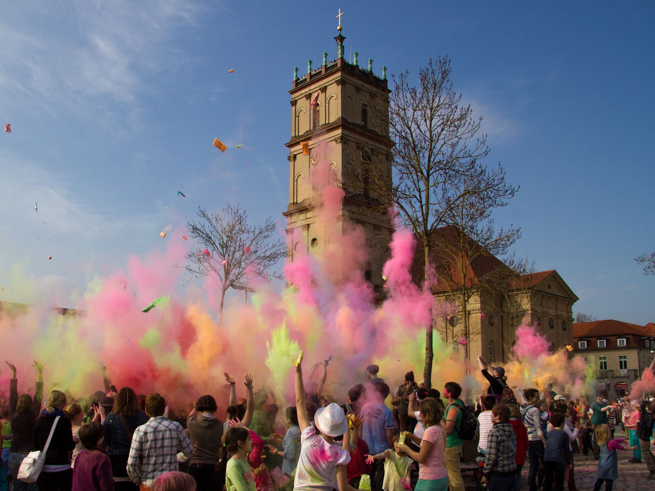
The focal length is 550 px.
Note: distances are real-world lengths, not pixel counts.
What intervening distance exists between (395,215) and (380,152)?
16907 mm

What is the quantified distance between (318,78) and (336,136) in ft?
21.0

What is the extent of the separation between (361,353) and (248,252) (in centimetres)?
1110

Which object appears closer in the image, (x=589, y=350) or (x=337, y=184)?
(x=337, y=184)

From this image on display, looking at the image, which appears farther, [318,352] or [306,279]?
[306,279]

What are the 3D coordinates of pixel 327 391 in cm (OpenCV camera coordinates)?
(-1, 482, 1834)

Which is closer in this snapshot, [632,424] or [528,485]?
[528,485]

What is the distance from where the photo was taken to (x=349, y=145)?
1732 inches

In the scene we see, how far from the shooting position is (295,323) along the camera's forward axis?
60.4ft

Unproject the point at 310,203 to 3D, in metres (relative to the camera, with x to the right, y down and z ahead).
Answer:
(-1.34, -3.37, 44.20)

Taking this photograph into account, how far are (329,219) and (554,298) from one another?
31.9m

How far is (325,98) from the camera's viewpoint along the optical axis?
46.5 meters

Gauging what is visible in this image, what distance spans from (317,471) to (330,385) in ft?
47.9

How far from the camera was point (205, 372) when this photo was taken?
14.1m

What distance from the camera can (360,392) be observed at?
7.51 metres

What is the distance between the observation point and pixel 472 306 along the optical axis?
4986 centimetres

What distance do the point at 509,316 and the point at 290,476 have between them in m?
45.0

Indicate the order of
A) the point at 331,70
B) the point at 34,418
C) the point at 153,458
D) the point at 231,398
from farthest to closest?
1. the point at 331,70
2. the point at 231,398
3. the point at 34,418
4. the point at 153,458

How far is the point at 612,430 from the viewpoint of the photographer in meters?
11.1

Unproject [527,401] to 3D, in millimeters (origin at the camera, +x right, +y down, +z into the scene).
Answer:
(3787, 2954, 10684)

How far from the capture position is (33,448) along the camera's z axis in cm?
615

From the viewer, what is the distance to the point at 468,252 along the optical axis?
2352 centimetres

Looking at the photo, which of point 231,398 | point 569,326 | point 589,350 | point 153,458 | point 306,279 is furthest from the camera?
point 589,350
